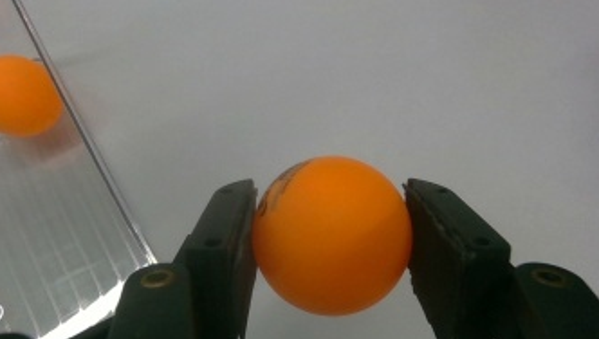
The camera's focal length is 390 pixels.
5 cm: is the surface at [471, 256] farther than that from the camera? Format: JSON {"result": true}
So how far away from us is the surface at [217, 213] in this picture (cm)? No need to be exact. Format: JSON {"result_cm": 9}
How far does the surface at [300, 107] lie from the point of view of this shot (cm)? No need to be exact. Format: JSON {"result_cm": 26}
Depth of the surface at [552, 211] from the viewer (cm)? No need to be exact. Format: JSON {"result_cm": 28}
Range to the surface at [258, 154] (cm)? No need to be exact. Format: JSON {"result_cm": 24}
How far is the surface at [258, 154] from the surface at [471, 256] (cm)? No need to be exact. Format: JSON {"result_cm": 18}
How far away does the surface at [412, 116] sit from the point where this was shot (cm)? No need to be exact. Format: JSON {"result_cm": 28}
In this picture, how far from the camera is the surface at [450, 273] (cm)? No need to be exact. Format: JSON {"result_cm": 7}
